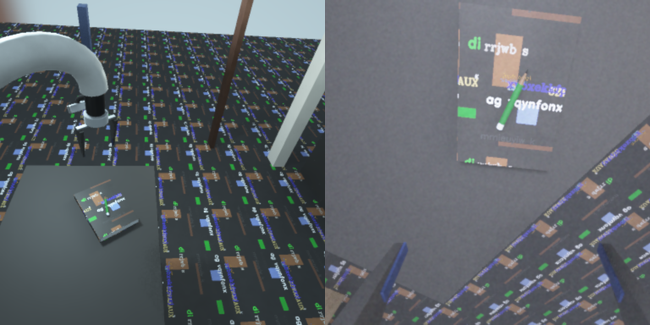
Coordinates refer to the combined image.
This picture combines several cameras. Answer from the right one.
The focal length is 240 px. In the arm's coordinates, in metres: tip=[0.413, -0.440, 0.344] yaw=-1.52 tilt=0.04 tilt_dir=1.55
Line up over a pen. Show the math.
Pen: at (511, 102)
Where the gripper would land: (509, 103)
Gap right in the image ≈ 0.003 m
Gap up in the image ≈ 0.001 m
Image right, in the arm's axes = (cos(yaw), sin(yaw)) = (cos(-1.52), sin(-1.52)) = (0.051, -0.999)
Image up, in the arm's axes = (-sin(yaw), cos(yaw)) = (0.999, 0.051)
Move = gap right · image right + gap up · image up = 0.003 · (0.051, -0.999) + 0.001 · (0.999, 0.051) = (0.001, -0.003) m
Goal = tip + move = (0.413, -0.440) + (0.001, -0.003) = (0.414, -0.443) m
Length of the move = √(0.001² + (-0.003)²) = 0.003 m
Lined up to begin with (within 0.02 m)? 0.003 < 0.02, so yes
